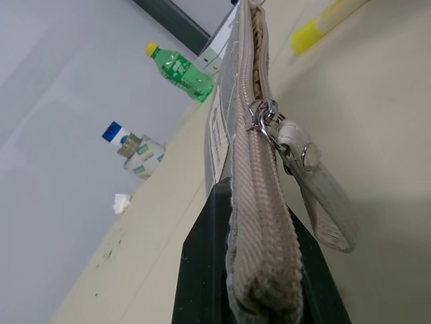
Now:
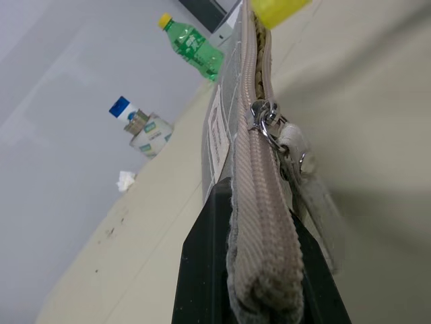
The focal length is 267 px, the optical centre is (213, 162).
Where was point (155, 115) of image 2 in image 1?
[147, 137]
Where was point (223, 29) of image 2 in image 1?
[207, 53]
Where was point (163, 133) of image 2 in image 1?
[155, 154]
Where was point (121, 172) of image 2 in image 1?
[116, 195]
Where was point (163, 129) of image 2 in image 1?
[155, 151]
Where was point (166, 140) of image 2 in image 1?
[159, 161]
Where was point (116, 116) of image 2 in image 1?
[109, 140]
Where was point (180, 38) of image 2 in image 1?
[167, 64]
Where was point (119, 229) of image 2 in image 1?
[117, 251]
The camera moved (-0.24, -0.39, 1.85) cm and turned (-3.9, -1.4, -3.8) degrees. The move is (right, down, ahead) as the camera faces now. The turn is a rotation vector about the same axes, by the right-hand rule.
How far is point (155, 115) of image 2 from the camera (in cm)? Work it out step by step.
Same point in image 1: (147, 137)
Lens distortion: small
With the camera's turn undone = (147, 137) rotated by (3.9, 1.4, 3.8) degrees = (156, 115)
Shift in x = 156 - 155 = 1 px, too small to triangulate
Depth by eye ≈ 57.3 cm
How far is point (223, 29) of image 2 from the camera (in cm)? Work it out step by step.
Same point in image 1: (207, 53)
Lens distortion: small
With the camera's turn undone = (207, 53) rotated by (3.9, 1.4, 3.8) degrees = (222, 31)
Shift in y = 31 - 29 = 2 px, too small to triangulate
Depth by eye ≈ 54.2 cm
